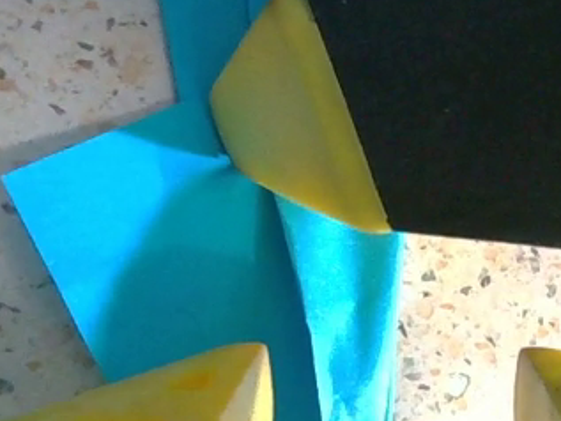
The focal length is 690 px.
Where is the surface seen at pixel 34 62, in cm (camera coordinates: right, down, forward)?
(-4.0, -2.4, 11.7)

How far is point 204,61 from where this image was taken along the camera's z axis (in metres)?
0.12

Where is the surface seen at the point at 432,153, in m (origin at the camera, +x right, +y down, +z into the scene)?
(0.019, -0.007, 0.084)

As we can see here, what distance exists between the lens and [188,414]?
0.251 feet

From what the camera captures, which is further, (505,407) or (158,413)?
(505,407)

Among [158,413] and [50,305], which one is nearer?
[158,413]

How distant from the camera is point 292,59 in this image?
0.289 feet

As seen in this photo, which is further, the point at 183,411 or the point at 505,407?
the point at 505,407

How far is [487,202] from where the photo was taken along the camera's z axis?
0.272 ft

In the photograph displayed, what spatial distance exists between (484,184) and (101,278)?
0.06 metres

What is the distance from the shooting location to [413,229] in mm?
90

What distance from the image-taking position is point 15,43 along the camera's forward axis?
0.12 m

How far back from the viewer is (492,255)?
0.446 ft

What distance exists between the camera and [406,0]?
78 millimetres

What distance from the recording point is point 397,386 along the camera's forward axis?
4.99 inches

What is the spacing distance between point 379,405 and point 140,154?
0.06m

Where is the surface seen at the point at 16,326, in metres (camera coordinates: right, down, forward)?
(-0.039, 0.017, 0.112)

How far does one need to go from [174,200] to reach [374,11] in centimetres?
5.3

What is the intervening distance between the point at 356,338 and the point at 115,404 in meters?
0.05

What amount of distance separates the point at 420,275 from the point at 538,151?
57 mm

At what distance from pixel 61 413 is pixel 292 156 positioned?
1.69 inches
